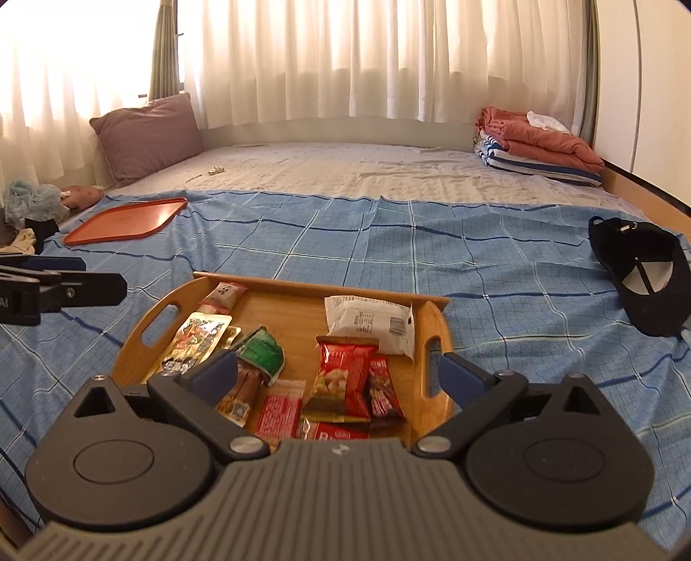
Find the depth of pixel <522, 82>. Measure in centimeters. I'd estimate 122.0 centimeters.
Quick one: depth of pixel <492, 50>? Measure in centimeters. Estimated at 117.2 centimeters.
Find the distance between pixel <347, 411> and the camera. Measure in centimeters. Roughly 26.2 centimeters from the viewpoint.
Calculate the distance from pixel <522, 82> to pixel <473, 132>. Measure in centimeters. ~40.6 centimeters
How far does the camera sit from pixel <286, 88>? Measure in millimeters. Pixel <286, 88> sits about 1443 millimeters away.
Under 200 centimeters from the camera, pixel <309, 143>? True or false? true
